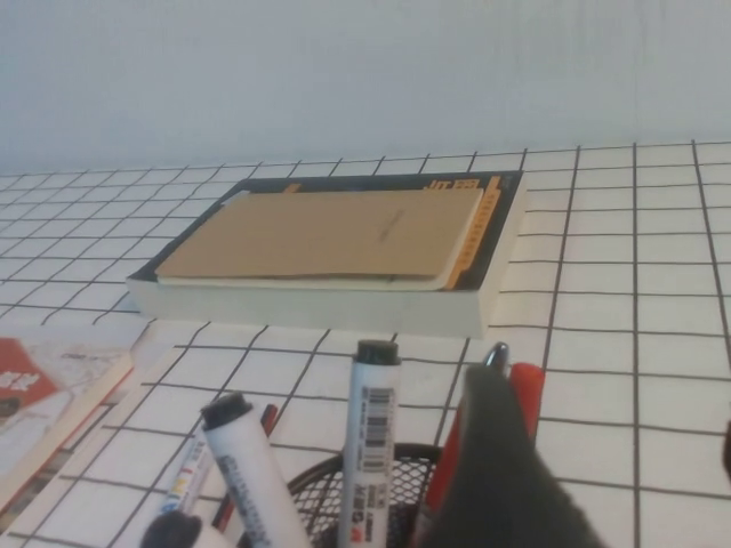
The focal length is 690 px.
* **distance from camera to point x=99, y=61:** 0.783 m.
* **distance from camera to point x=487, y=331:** 0.431 m.
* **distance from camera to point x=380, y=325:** 0.446 m.
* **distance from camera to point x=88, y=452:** 0.401 m.
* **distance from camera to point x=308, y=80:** 0.707 m.
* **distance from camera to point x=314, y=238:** 0.491 m.
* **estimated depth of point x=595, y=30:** 0.595 m.
